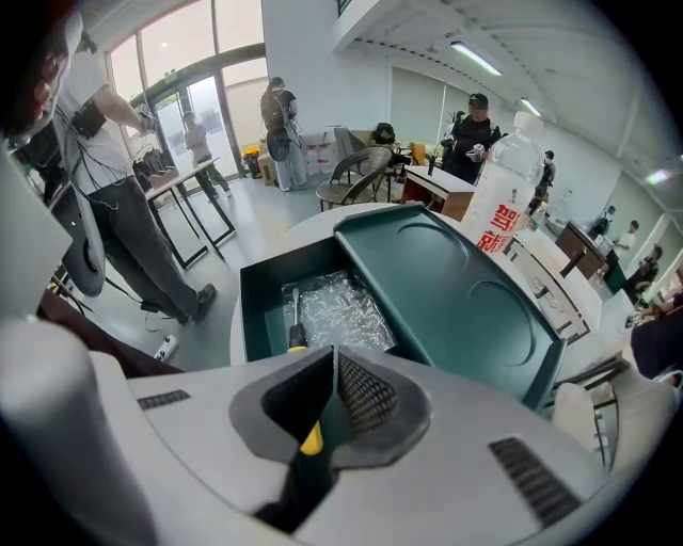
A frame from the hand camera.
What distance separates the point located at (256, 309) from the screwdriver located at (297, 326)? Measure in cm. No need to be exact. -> 5cm.
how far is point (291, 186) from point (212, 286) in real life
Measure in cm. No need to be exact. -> 198cm.
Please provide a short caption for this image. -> A gripper reaches towards a screwdriver in an open green box.
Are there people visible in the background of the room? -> Yes, several people are visible in the background.
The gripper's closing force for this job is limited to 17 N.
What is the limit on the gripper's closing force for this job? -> The closing force is limited to 17 N.
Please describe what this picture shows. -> A gripper is positioned over an open dark green box holding a screwdriver and a clear plastic bag on a table, with a plastic bottle nearby and several people in the bright room beyond.
